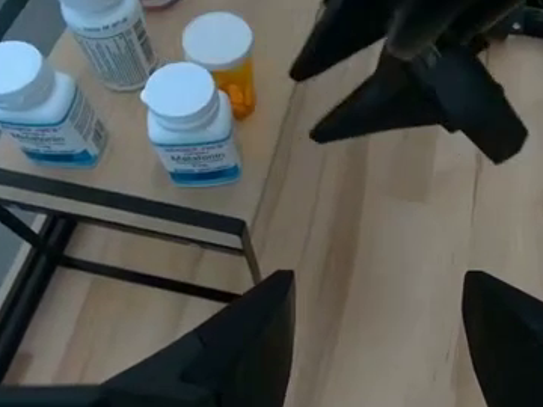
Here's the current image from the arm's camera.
[INFO] estimated depth of the spot at pixel 217,163: 32.3 cm.
[INFO] estimated depth of the spot at pixel 89,151: 35.1 cm.
[INFO] estimated depth of the spot at pixel 49,253: 48.3 cm.
[INFO] estimated depth of the spot at pixel 160,377: 6.3 cm.
[INFO] estimated depth of the spot at pixel 288,237: 49.0 cm.
